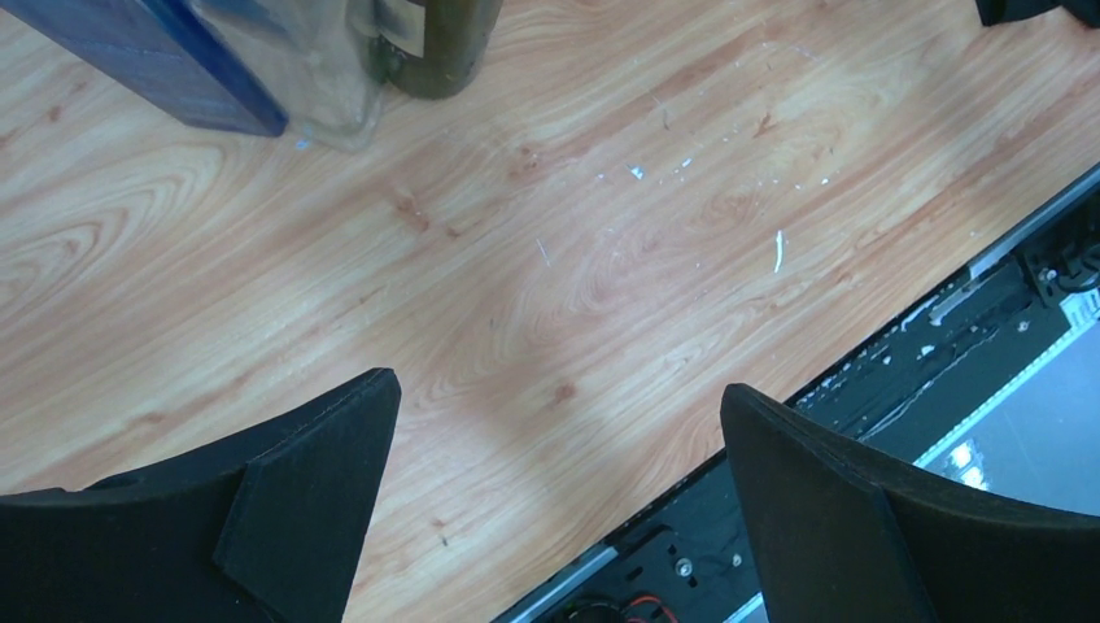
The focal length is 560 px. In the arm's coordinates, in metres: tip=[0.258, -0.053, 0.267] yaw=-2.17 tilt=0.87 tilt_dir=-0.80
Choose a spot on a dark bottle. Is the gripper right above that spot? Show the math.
Dark bottle: at (433, 31)
Spot straight below the gripper: (478, 333)
Offset right in the image ≈ -0.034 m
Offset up in the image ≈ 0.151 m
Image right, in the arm's axes = (cos(yaw), sin(yaw)) = (cos(-2.17), sin(-2.17)) = (-0.564, -0.826)
Image up, in the arm's axes = (-sin(yaw), cos(yaw)) = (0.826, -0.564)
Move = offset right × image right + offset up × image up = -0.034 × (-0.564, -0.826) + 0.151 × (0.826, -0.564) = (0.144, -0.057) m
Target = tip + move = (0.258, -0.053) + (0.144, -0.057) = (0.402, -0.110) m
Distance to move = √(0.144² + (-0.057)²) = 0.155 m
Lined up (within 0.02 m)? 0.155 ≥ 0.02, so no
